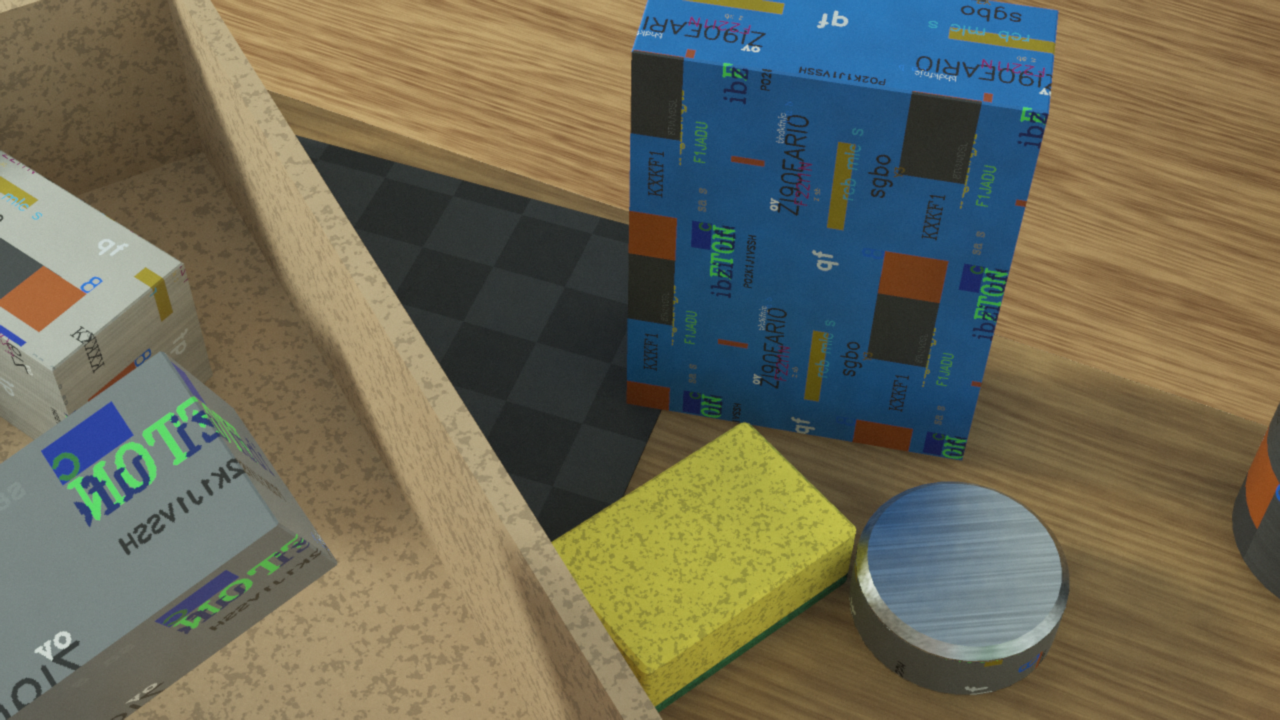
the sponge at (707, 560) z-depth (mm) ... 727
the box at (829, 209) ↔ the spot at pixel (949, 348) distance (mm) ... 88
the can at (958, 588) z distance from camera (mm) ... 727
line length the sponge at (707, 560) to the can at (958, 588) (mm) ... 99
the spot at pixel (771, 581) ↔ the spot at pixel (402, 54) distance (mm) ... 1387
